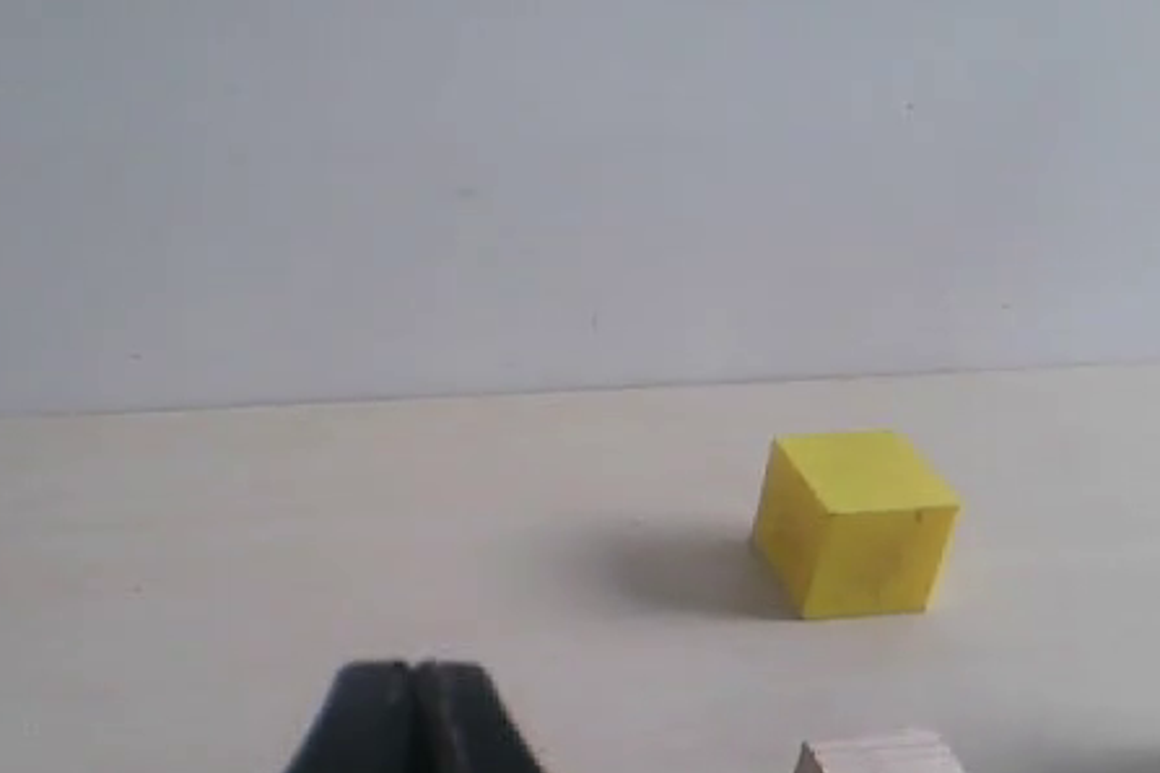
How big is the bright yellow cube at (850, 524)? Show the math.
Actual size: about 9.0 cm
Endpoints: (753, 529), (952, 520)
Size in pixels = sqrt((952 - 753)^2 + (529 - 520)^2) = 199 px
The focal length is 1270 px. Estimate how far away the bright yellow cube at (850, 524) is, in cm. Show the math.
Distance from the camera = focal length * actual size / size in pixels = 1270 * 9.0 / 199 = 57.4 cm
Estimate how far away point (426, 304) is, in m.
0.690
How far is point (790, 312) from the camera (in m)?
0.728
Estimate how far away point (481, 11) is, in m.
0.607
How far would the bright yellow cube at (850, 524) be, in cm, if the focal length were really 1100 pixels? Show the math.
Distance from the camera = focal length * actual size / size in pixels = 1100 * 9.0 / 199 = 49.7 cm
